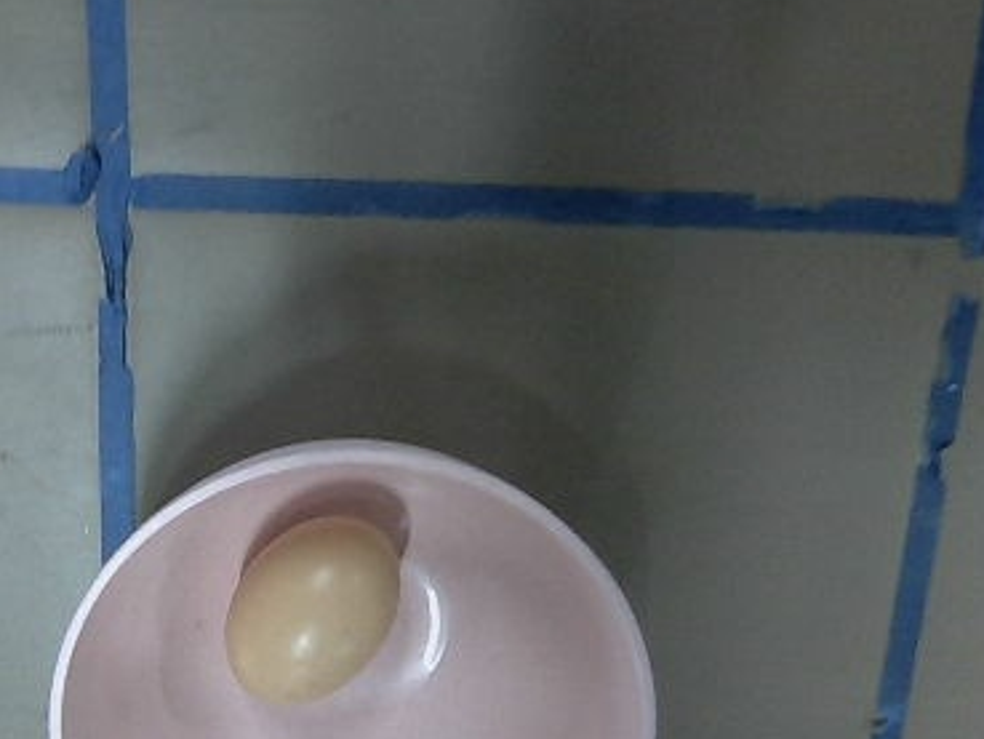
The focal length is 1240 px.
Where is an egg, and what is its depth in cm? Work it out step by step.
Position in the image: (313, 609)
Endpoints: (312, 518), (312, 700)
Apparent size = 700 - 518 = 182 px
True size ≈ 4.9 cm
Distance = focal length · true size / apparent size = 1240 · 4.9 / 182 = 33.4 cm
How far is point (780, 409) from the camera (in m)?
0.36
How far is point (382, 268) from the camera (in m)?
0.34
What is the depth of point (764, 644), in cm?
38.0
